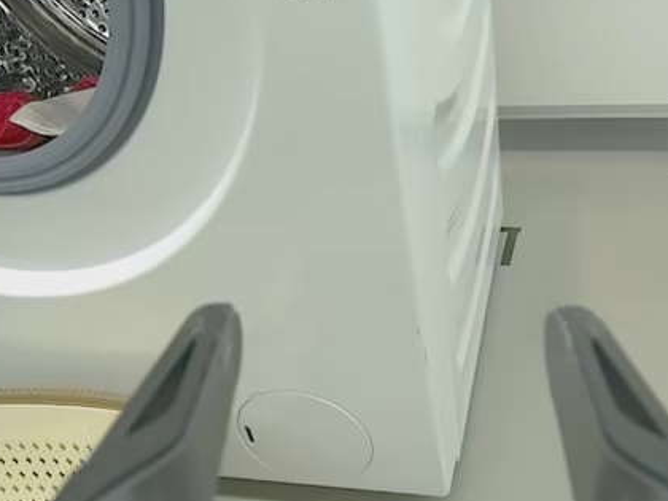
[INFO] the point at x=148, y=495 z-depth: 8.1 centimeters
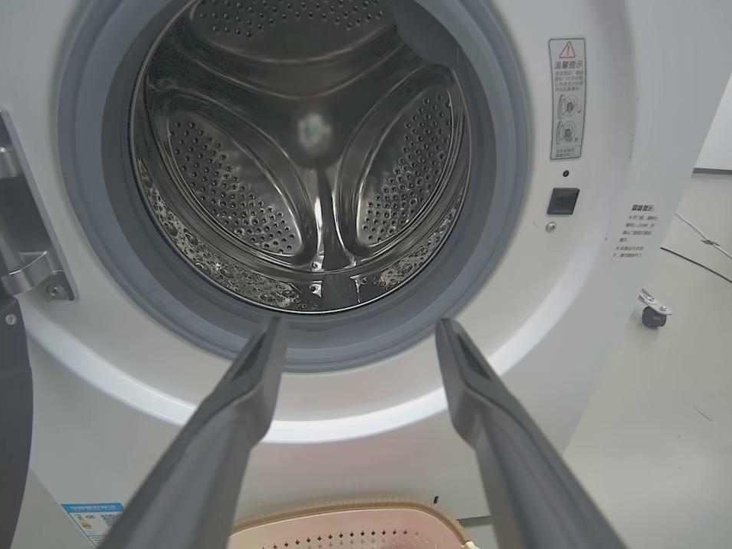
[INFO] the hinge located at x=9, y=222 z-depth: 26.2 centimeters
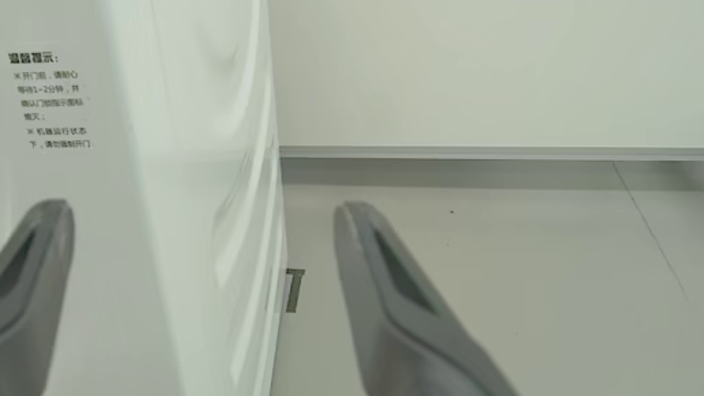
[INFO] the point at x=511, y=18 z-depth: 94.6 centimeters
